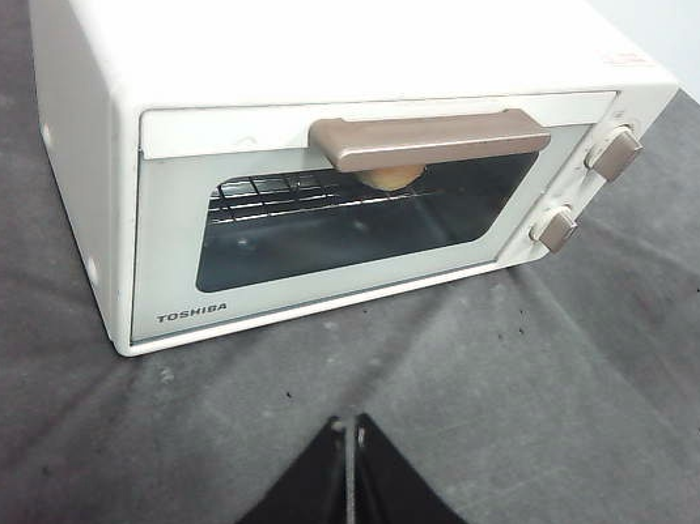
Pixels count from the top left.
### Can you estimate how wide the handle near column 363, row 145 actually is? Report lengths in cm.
roughly 2.3 cm

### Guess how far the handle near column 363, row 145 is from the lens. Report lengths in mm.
Approximately 265 mm.

